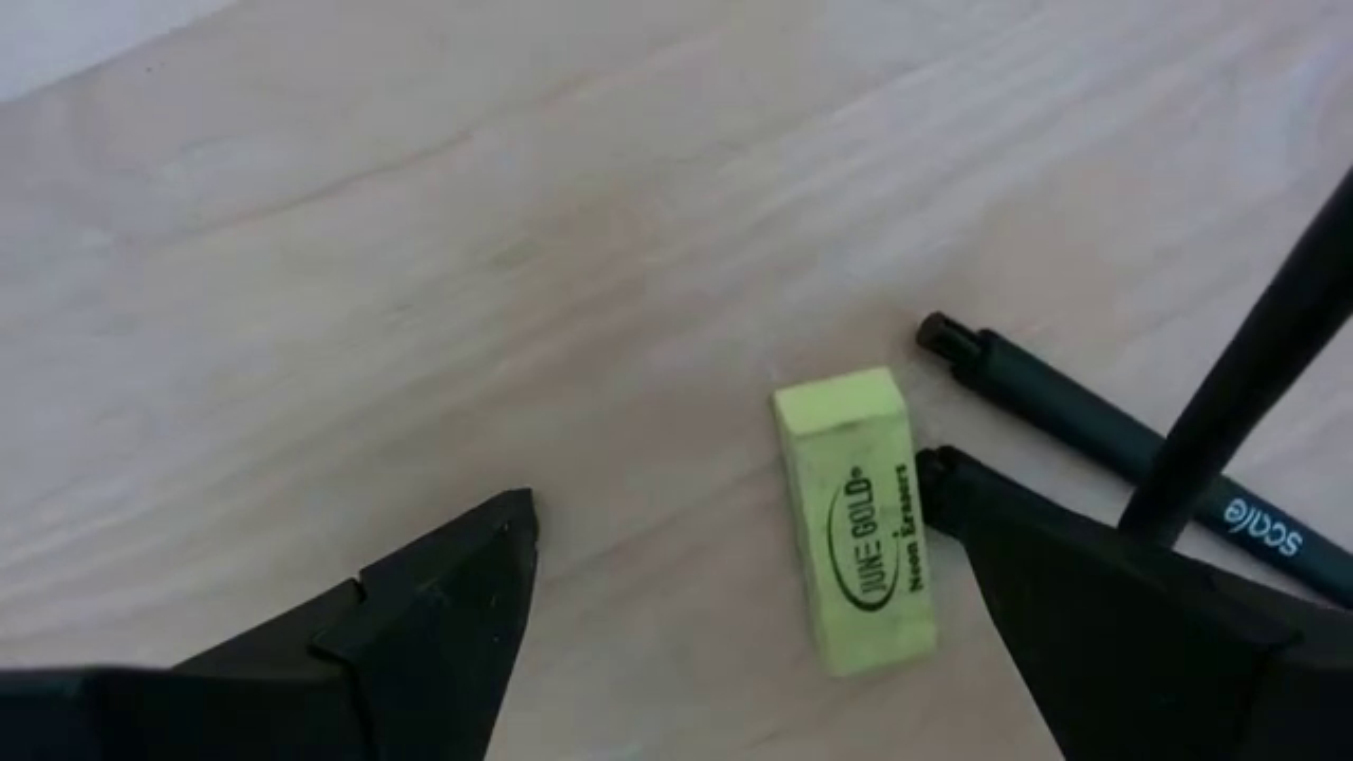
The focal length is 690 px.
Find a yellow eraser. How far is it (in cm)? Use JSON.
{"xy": [842, 413], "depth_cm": 10.8}
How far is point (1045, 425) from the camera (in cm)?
11.6
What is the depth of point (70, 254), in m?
0.091
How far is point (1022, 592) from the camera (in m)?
0.090
